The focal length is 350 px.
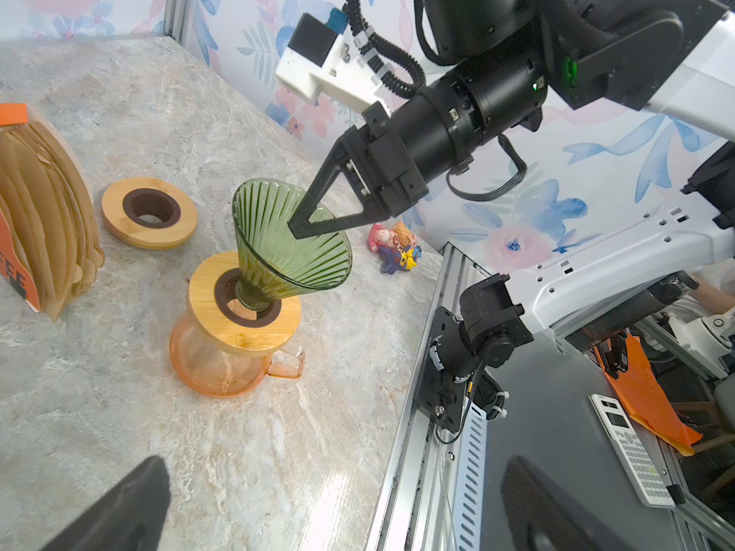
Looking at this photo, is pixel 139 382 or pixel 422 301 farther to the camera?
pixel 422 301

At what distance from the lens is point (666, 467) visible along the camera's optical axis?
2.343 feet

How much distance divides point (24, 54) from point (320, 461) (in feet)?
2.15

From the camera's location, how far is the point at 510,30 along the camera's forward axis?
0.22 meters

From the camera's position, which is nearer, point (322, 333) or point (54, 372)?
point (54, 372)

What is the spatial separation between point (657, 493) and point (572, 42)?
0.71m

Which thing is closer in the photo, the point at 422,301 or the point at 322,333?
the point at 322,333

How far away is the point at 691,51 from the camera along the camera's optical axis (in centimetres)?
23.6

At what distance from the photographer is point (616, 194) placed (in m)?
0.65

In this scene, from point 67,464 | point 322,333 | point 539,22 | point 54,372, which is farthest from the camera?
point 322,333

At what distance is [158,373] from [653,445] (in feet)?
2.92

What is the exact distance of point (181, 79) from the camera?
2.023 ft

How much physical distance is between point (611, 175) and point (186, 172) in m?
0.70

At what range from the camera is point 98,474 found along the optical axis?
25.7 centimetres

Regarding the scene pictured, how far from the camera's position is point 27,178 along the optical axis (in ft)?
0.88

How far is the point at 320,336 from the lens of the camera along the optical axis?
451mm

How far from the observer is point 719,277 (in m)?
1.03

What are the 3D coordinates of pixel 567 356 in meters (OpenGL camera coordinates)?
(0.413, -0.158, -0.764)

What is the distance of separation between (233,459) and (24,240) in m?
0.25

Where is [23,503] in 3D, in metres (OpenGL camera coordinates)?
(-0.243, -0.150, -0.226)

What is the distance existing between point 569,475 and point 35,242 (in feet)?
2.33

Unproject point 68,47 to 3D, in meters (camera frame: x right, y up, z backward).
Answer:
(-0.472, 0.336, -0.509)

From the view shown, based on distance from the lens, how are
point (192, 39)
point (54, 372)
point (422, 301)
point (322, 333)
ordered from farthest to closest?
1. point (192, 39)
2. point (422, 301)
3. point (322, 333)
4. point (54, 372)
